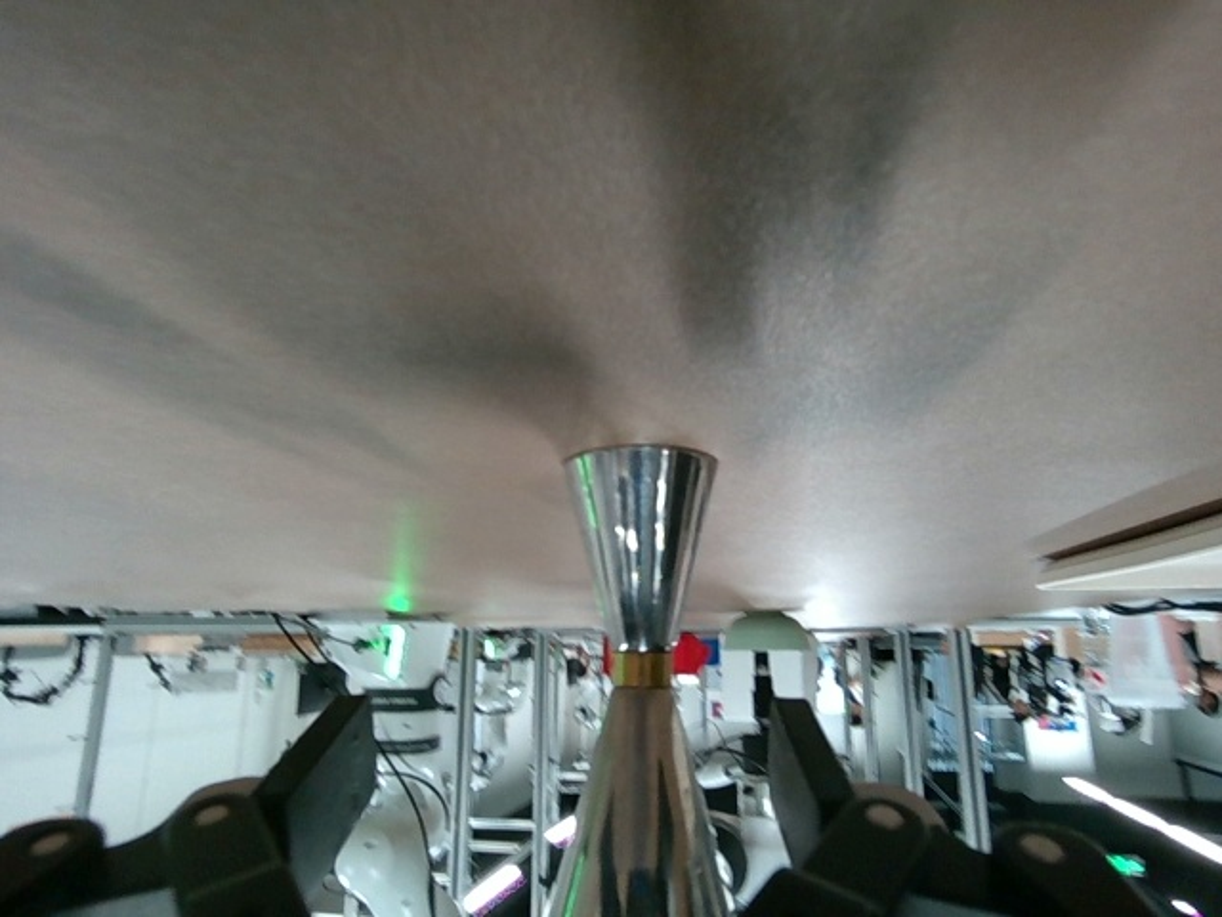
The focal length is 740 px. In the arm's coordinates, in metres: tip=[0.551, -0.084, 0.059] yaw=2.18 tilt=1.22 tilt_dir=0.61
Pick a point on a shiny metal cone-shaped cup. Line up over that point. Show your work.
Shiny metal cone-shaped cup: pixel (642, 854)
Going straight down, the gripper lands at: (570, 746)
Gap right in the picture ≈ 0.016 m
Gap up in the picture ≈ 0.006 m (measured parallel to the ground, though from here the point appears below the landing spot)
Picture right, in the arm's axes = (cos(yaw), sin(yaw)) = (cos(2.18), sin(2.18)) = (-0.572, 0.820)
Picture up, in the arm's axes = (-sin(yaw), cos(yaw)) = (-0.820, -0.572)
Move = gap right × picture right + gap up × picture up = 0.016 × (-0.572, 0.820) + 0.006 × (-0.820, -0.572) = (-0.014, 0.010) m
Target = tip + move = (0.551, -0.084) + (-0.014, 0.010) = (0.537, -0.074) m
Distance to move = √((-0.014)² + 0.010²) = 0.017 m
Lined up to begin with (within 0.02 m)? 0.017 < 0.02, so yes
